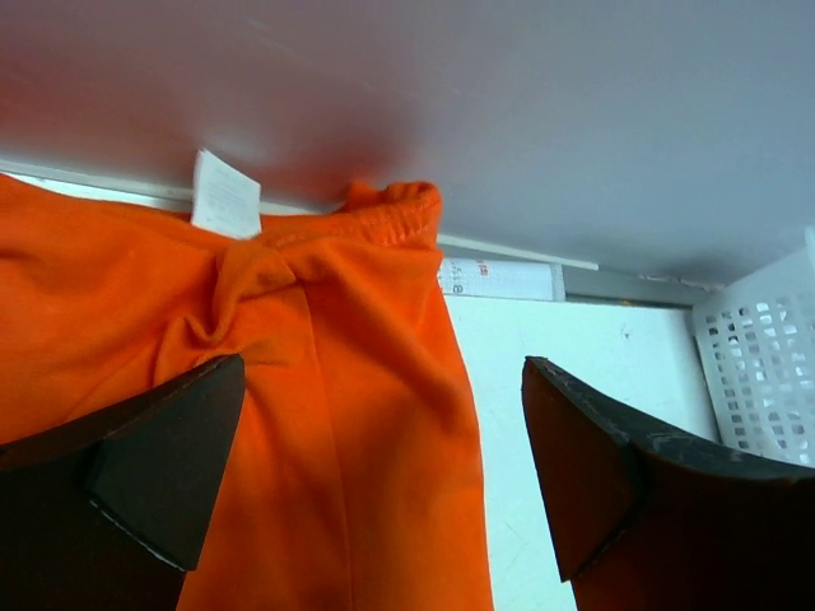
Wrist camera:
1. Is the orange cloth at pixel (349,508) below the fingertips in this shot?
Yes.
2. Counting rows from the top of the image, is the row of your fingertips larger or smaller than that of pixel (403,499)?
The row number is smaller for the fingertips.
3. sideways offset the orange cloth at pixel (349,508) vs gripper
1 cm left, roughly.
